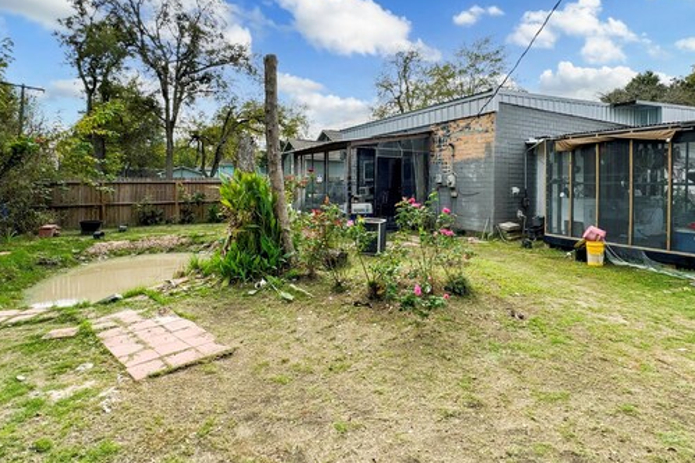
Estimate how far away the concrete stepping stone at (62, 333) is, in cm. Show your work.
Edge pixels: (43, 335), (78, 331)
True span ≈ 30.9 cm
Apparent span = √((78 − 43)² + (335 − 331)²) = 35 px
Focal length ≈ 380 px
Depth = focal length × true span / apparent span = 380 × 30.9 / 35 = 335.5 cm
